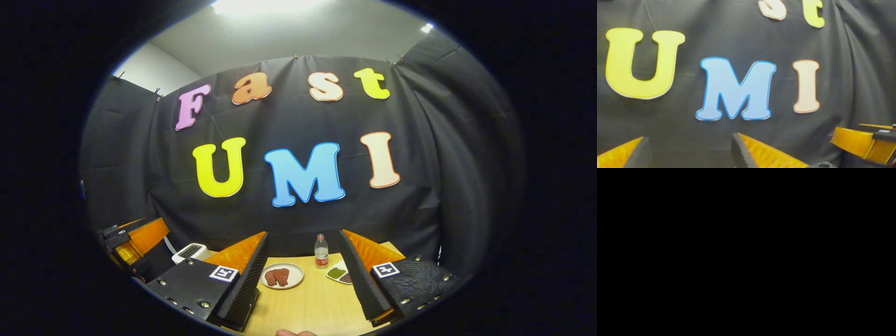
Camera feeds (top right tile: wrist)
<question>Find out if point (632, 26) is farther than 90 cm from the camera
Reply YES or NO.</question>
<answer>NO.</answer>
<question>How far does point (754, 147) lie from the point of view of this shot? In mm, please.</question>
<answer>127 mm.</answer>
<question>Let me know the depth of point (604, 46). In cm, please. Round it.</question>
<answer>52 cm.</answer>
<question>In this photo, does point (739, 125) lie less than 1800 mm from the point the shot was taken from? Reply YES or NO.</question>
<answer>YES.</answer>
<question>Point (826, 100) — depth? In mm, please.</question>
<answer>947 mm.</answer>
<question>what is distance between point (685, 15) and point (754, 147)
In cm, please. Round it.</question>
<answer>75 cm.</answer>
